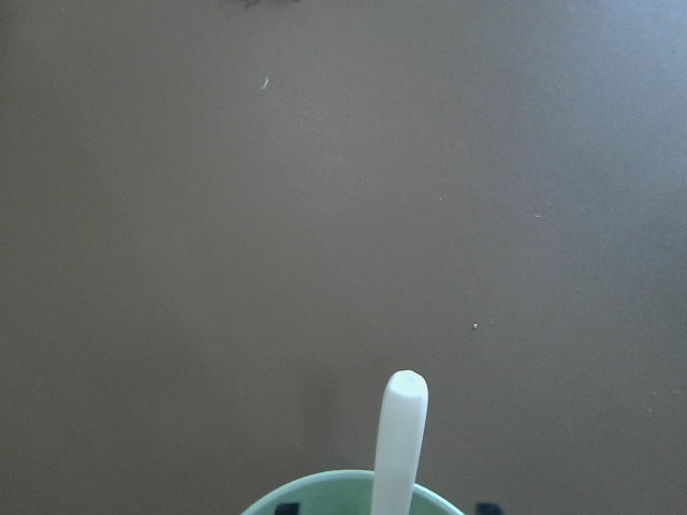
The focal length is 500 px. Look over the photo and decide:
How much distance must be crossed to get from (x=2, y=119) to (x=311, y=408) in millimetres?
295

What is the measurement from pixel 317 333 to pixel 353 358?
25 mm

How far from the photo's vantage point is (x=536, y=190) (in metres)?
0.295

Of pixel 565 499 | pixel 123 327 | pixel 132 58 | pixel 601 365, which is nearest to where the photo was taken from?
pixel 565 499

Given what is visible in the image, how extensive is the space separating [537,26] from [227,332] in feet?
0.943

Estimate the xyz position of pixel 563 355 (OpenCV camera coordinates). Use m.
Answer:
(0.114, 0.052, 0.260)

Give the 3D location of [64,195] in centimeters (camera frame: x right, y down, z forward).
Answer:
(-18.0, -3.9, 31.9)

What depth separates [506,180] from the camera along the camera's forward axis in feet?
0.980

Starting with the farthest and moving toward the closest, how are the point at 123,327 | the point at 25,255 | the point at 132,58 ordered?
the point at 132,58 → the point at 25,255 → the point at 123,327

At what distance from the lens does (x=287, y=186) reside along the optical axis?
309mm

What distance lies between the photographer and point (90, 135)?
33.4 centimetres

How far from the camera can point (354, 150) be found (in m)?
0.314

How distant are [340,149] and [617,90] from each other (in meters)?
0.180

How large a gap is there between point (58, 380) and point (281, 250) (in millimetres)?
143

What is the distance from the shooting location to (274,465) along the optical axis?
0.825 feet

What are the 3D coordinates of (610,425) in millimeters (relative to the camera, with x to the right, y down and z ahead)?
(132, 84, 246)

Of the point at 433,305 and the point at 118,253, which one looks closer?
the point at 433,305

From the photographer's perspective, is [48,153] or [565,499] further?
[48,153]

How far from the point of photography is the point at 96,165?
325 millimetres

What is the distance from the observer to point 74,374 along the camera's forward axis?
27.6cm

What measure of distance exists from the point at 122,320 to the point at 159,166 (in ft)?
0.333

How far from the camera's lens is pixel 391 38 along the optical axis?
0.344 metres

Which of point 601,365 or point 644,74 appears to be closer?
point 601,365
